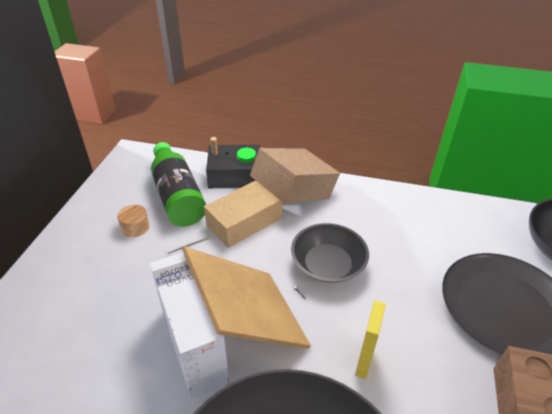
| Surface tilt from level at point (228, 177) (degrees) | 90 |
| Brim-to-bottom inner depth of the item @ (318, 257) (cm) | 2.2 |
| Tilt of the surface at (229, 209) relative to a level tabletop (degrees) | 0 |
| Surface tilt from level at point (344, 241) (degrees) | 50 |
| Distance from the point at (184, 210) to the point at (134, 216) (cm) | 7.2 |
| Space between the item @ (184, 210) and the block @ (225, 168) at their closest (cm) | 2.1 |
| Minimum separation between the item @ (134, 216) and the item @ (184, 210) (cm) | 2.5 |
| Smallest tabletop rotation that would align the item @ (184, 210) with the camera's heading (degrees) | 24 |
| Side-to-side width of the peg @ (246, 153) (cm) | 2.9 |
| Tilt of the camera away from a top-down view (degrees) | 48 |
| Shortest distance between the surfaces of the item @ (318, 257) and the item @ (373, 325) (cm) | 7.5 |
